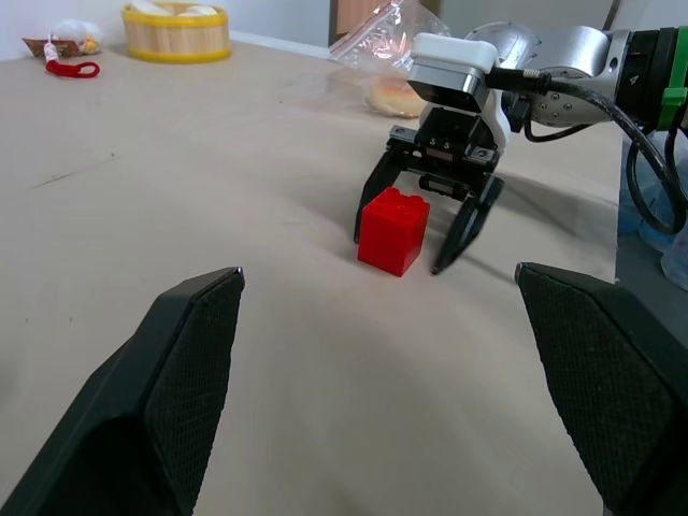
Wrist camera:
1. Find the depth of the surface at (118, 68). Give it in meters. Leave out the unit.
0.595
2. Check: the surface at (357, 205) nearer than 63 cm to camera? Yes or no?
yes
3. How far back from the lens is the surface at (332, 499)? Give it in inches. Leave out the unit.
5.6
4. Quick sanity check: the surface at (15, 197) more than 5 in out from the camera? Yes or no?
yes
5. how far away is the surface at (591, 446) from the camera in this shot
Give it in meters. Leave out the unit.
0.072
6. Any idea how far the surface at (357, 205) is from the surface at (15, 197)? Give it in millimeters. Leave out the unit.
242
